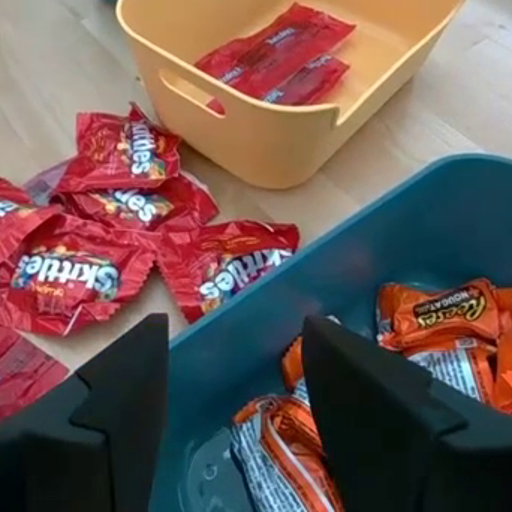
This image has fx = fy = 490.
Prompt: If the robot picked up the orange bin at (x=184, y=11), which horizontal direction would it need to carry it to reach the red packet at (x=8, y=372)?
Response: left

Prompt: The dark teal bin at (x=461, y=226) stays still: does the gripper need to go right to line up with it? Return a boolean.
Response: true

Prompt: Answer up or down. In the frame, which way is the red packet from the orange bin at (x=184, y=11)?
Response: down

